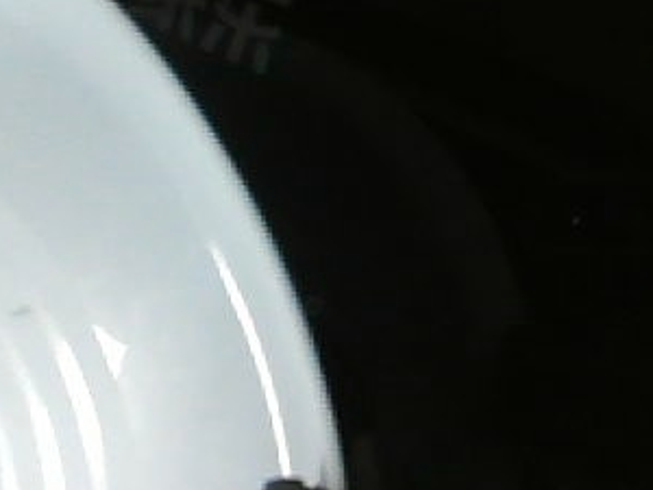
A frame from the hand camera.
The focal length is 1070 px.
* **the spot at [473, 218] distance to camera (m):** 0.179
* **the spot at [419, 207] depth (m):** 0.181
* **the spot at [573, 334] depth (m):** 0.175
